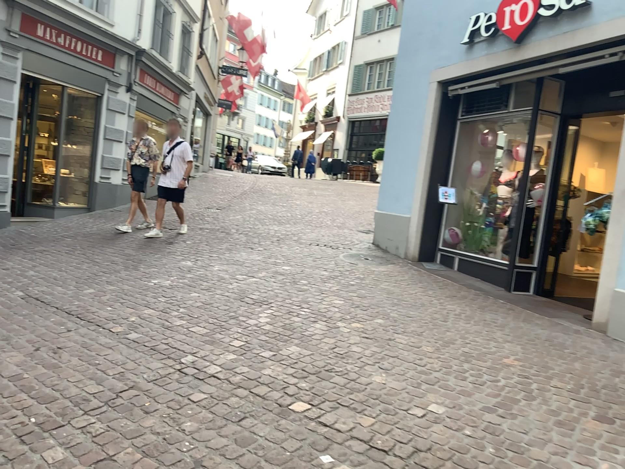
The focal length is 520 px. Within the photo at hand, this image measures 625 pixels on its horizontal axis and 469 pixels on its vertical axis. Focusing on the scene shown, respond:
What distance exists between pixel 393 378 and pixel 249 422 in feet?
3.30

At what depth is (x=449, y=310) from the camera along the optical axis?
15.8 ft

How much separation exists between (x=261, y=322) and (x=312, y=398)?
1356mm

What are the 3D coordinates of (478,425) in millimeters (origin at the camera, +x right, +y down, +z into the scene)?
(859, 955, 2619)

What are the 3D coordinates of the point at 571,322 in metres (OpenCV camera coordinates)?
(2.39, 0.79, 4.73)

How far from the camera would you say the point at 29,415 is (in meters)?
2.56

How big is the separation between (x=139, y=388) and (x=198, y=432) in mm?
608

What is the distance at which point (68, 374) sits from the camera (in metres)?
3.05

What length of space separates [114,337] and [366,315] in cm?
203

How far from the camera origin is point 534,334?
4.22 m

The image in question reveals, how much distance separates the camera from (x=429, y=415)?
270 cm

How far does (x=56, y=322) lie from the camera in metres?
3.95

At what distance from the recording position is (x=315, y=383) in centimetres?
303

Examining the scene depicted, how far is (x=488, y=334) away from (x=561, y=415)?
1.37 metres

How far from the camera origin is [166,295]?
4.82 metres

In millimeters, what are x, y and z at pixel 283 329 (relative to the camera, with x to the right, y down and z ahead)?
(-185, 724, 3975)

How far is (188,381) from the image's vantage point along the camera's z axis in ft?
9.86
